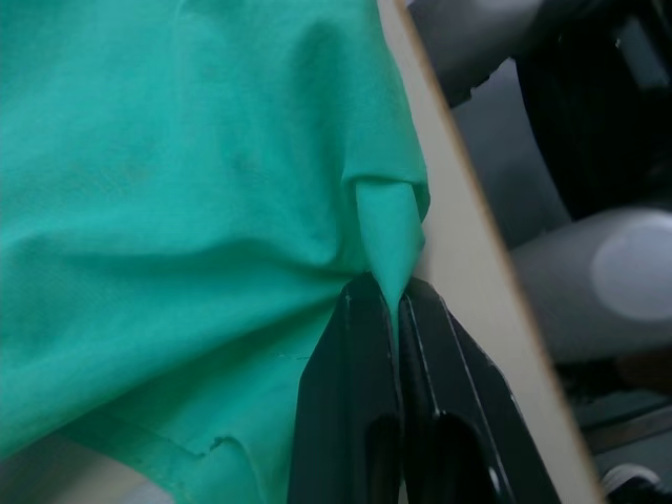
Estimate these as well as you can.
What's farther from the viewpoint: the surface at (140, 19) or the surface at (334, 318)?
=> the surface at (140, 19)
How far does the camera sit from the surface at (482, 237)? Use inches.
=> about 3.9 inches
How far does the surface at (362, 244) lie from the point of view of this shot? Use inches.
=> about 3.4 inches
